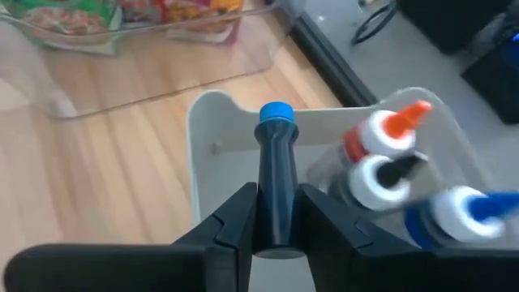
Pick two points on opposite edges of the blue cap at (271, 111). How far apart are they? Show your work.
Real span ≈ 1.5 cm
Edges: (259, 111), (293, 111)
Span in the image = 293 − 259 = 34 px
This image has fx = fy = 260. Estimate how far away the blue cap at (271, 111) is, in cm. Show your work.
Depth = focal length × real span / span in the image = 260 × 1.5 / 34 = 11.5 cm
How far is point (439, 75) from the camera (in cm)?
175.8
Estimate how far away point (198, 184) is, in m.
0.207
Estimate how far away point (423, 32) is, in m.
1.936
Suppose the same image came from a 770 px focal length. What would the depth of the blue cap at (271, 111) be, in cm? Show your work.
Depth = focal length × real span / span in the image = 770 × 1.5 / 34 = 34.0 cm
